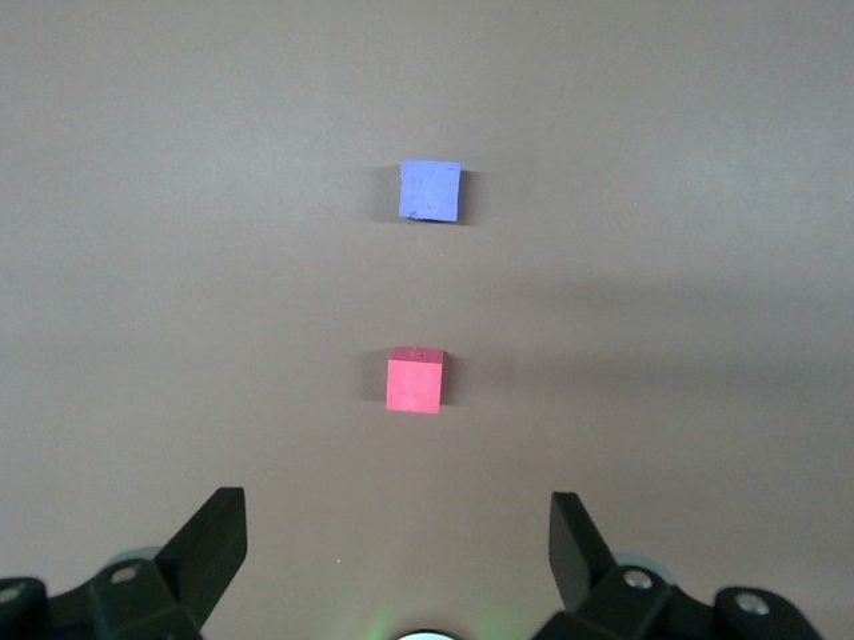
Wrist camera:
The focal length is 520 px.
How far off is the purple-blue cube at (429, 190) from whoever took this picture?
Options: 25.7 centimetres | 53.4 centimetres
53.4 centimetres
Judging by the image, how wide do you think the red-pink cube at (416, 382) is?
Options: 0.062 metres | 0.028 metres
0.062 metres
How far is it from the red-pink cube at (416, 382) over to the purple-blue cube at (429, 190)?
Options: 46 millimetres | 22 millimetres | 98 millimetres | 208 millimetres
208 millimetres
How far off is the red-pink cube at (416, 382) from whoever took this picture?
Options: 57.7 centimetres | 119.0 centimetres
57.7 centimetres
